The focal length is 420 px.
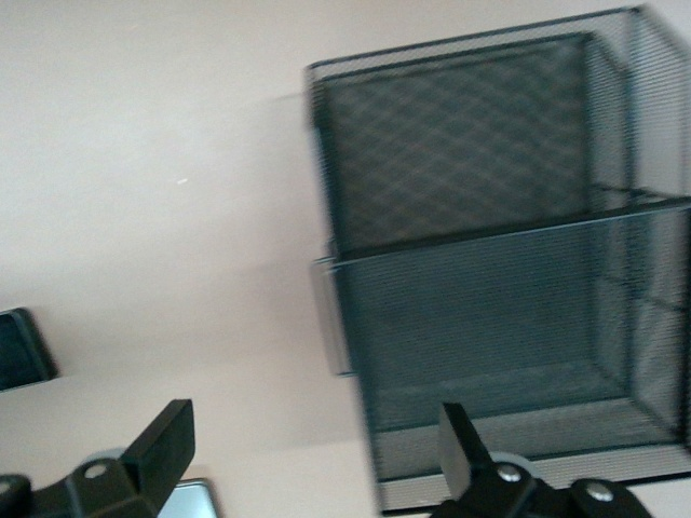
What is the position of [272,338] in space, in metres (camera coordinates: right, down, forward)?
(-0.080, 0.082, 0.441)

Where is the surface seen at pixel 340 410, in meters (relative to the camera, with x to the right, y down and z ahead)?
(-0.008, 0.166, 0.461)

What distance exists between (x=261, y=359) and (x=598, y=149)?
15.38 inches

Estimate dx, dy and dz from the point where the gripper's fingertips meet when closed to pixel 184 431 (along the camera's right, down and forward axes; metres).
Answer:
(-0.045, -0.002, -0.023)

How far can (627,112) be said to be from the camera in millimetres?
326

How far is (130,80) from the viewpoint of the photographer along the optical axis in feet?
1.249

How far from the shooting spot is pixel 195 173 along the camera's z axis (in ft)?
1.314

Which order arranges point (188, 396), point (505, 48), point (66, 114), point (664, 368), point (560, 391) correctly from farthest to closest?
1. point (188, 396)
2. point (560, 391)
3. point (66, 114)
4. point (505, 48)
5. point (664, 368)

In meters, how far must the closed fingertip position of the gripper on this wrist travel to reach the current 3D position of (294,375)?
0.299

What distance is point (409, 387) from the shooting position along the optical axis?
1.460ft

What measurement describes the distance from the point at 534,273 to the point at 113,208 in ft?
1.384

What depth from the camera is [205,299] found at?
0.432m

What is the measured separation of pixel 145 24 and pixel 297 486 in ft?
1.659

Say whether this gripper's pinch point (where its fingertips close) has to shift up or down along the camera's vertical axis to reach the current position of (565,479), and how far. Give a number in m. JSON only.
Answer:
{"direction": "down", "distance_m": 0.104}

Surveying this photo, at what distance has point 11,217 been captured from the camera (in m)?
0.414

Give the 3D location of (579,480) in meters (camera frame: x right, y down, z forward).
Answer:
(0.057, 0.054, 0.102)

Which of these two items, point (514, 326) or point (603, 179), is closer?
point (603, 179)

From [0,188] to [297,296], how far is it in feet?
1.017

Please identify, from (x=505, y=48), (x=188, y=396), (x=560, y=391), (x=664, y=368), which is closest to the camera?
(x=664, y=368)

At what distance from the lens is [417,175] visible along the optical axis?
0.397m

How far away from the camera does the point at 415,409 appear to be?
0.422m

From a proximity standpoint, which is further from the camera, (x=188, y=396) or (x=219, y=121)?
(x=188, y=396)

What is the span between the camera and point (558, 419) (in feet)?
1.200

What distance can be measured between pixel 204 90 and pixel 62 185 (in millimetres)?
172

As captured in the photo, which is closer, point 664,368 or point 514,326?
point 664,368

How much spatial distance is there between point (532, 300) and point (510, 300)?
0.023 m

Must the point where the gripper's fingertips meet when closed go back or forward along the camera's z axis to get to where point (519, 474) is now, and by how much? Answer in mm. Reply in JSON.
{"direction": "back", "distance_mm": 60}
